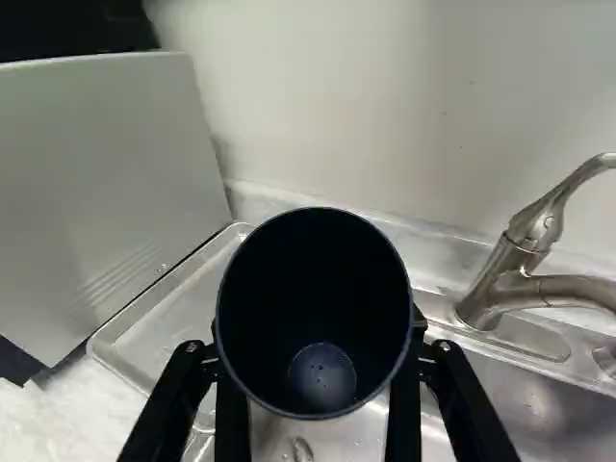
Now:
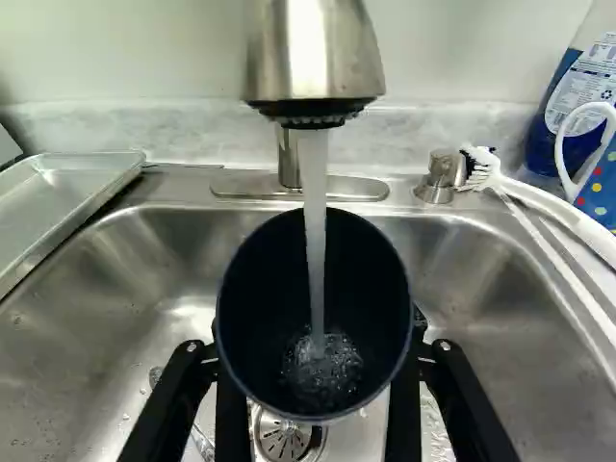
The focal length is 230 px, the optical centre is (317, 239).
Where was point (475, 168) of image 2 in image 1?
out of view
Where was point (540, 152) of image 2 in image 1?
out of view
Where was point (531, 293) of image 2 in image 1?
out of view
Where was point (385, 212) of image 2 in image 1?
[568, 379]
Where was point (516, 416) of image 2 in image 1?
out of view
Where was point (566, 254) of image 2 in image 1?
out of view
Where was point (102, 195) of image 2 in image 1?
hidden
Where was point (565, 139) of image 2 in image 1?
out of view
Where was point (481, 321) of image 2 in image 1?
out of view
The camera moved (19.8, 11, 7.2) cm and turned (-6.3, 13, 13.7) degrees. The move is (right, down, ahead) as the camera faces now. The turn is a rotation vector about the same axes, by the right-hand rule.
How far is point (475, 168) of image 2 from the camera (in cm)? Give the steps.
Same point in image 1: out of view, so can't triangulate
Estimated depth ≈ 30.8 cm
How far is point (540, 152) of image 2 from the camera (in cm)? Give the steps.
Same point in image 1: out of view, so can't triangulate
Estimated depth ≈ 31.1 cm
